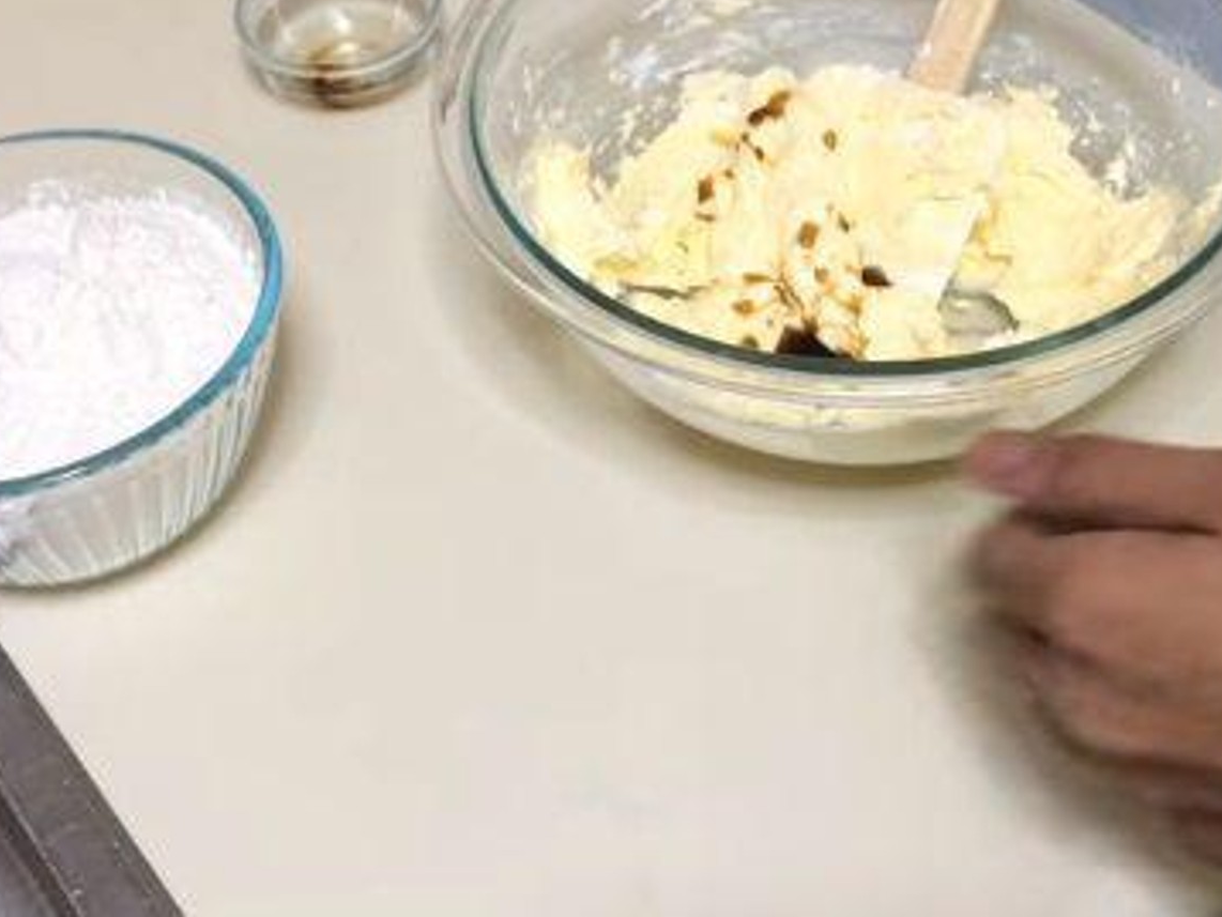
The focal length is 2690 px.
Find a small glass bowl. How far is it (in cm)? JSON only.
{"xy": [340, 20], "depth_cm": 98.3}
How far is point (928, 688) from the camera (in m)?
0.770
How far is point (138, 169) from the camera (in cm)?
85.6
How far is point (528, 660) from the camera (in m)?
0.782
